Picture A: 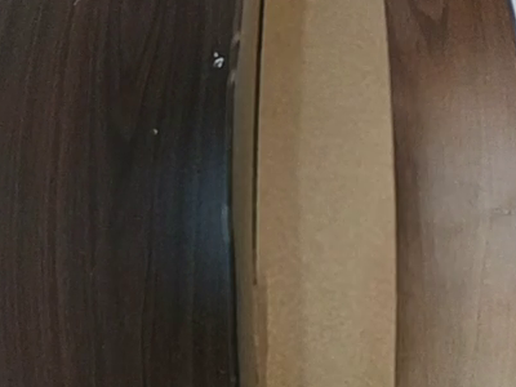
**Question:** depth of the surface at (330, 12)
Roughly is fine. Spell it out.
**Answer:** Eight centimetres.

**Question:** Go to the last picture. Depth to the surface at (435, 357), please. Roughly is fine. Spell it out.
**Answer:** Nineteen centimetres.

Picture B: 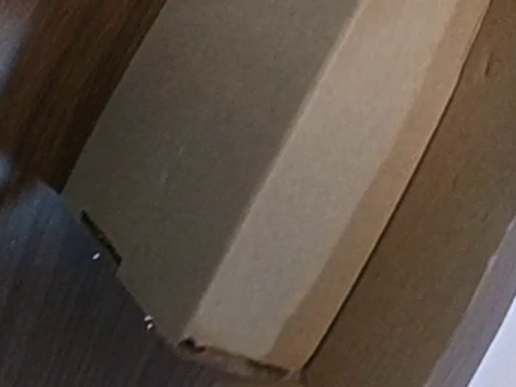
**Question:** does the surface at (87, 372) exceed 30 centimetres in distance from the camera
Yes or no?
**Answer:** No.

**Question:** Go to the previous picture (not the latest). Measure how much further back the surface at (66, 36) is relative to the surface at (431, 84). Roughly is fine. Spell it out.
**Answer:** Five centimetres.

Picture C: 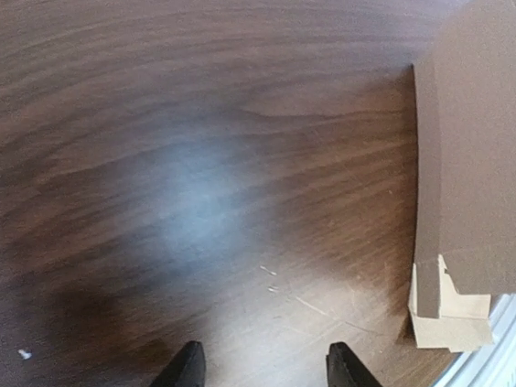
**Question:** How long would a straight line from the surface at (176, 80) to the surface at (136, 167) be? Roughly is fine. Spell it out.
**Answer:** Five centimetres.

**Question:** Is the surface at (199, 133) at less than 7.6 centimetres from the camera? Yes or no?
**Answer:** No.

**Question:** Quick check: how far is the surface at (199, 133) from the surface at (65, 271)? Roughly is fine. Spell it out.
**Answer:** Ten centimetres.

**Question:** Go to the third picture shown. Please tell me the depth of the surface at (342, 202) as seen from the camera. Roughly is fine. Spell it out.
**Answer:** Nineteen centimetres.

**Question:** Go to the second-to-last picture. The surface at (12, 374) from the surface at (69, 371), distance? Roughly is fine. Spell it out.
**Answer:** Three centimetres.

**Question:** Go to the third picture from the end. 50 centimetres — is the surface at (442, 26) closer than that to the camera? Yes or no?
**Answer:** Yes.

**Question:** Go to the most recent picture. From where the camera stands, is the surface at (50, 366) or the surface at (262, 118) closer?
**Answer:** The surface at (50, 366).

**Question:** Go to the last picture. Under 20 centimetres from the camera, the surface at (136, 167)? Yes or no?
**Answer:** Yes.

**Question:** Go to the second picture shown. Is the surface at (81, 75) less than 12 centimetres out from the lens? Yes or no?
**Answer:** No.

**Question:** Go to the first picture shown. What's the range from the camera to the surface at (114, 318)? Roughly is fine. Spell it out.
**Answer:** Twenty-two centimetres.

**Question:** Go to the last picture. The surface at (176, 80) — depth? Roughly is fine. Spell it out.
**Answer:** Sixteen centimetres.

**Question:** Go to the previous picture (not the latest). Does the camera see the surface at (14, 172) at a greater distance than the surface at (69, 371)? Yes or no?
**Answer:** No.

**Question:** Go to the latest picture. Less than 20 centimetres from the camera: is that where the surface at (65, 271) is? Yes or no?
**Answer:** Yes.

